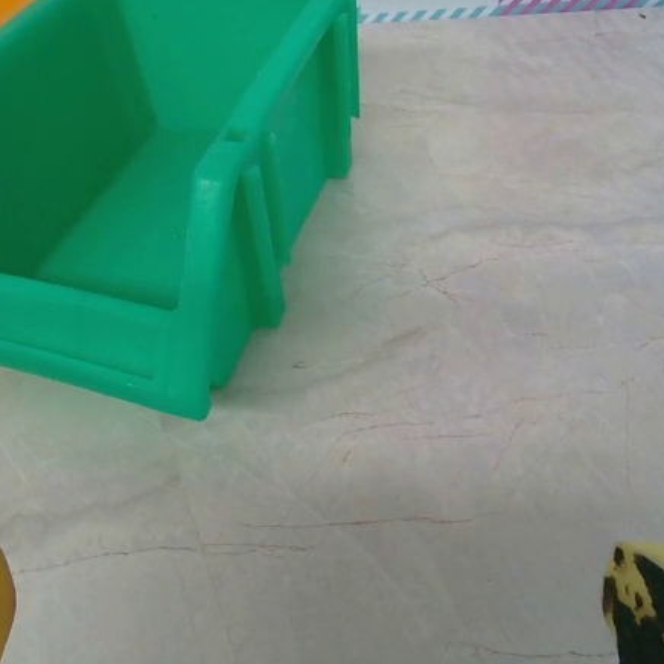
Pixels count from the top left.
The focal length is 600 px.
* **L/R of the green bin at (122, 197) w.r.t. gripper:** left
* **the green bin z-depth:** 270 mm
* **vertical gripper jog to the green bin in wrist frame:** up 16 mm
